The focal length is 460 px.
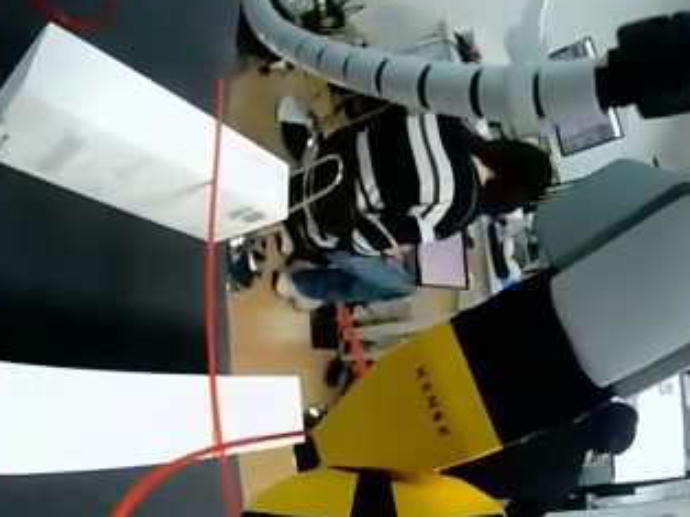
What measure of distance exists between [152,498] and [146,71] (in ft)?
1.427

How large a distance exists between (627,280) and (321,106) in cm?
248.6

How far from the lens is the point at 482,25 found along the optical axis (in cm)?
295.5

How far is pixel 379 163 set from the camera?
1162 mm

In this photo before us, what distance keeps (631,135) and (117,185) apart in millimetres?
5484

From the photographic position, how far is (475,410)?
0.254 feet

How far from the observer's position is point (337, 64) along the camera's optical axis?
9.1cm

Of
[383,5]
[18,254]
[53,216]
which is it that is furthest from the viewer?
[383,5]

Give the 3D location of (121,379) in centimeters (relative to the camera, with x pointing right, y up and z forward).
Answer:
(-14.1, -7.5, 26.1)

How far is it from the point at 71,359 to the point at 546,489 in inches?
56.33

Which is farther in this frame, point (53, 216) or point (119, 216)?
point (119, 216)

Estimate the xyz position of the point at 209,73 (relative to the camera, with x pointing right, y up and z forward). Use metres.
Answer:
(-0.174, 0.234, 0.540)

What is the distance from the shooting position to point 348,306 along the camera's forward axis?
2210 millimetres

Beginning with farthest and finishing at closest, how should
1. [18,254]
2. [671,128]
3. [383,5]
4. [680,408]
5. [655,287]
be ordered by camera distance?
1. [671,128]
2. [383,5]
3. [680,408]
4. [18,254]
5. [655,287]

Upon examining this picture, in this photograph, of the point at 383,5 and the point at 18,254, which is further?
the point at 383,5

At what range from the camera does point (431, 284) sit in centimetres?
160.1

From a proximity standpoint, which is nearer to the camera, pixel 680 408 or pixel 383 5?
pixel 680 408

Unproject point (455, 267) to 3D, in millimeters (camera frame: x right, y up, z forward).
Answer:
(395, -31, 1624)

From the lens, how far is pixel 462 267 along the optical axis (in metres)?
1.626

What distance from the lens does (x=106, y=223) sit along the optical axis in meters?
0.387

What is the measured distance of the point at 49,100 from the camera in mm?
244

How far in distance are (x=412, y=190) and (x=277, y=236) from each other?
0.875 metres

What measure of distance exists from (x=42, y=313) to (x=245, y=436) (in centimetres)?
19.3
